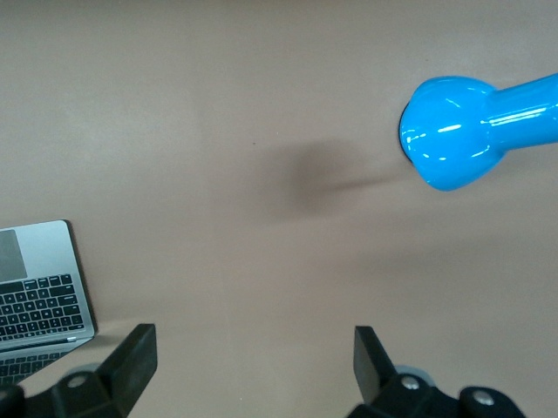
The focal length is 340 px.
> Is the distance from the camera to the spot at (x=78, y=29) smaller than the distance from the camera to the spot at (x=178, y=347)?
yes
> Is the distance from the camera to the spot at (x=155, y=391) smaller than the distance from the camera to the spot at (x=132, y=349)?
no
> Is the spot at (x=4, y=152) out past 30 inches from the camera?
no
